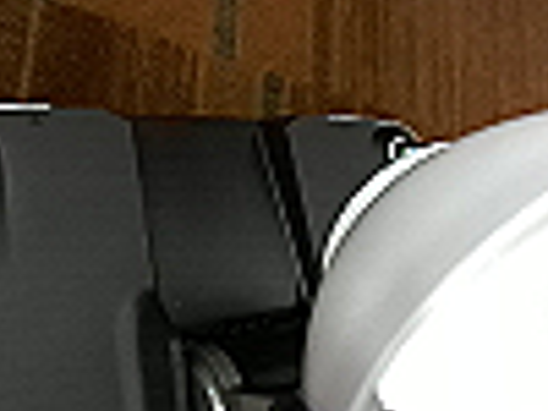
### Where in the image can you see a white bowl? Format: JSON
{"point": [523, 287]}

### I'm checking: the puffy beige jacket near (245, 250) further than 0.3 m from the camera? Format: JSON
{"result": null}

